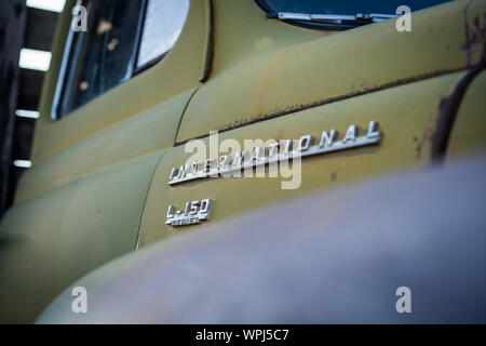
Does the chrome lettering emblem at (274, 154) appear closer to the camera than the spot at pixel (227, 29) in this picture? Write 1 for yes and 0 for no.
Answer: 1
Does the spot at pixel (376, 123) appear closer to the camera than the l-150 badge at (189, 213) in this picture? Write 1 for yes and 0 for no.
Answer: 1
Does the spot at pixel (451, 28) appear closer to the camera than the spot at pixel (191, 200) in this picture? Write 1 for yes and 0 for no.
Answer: 1
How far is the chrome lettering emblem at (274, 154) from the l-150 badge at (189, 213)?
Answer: 22 cm.
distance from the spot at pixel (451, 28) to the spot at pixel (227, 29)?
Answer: 65 cm.
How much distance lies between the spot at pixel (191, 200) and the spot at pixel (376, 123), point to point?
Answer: 41 cm.
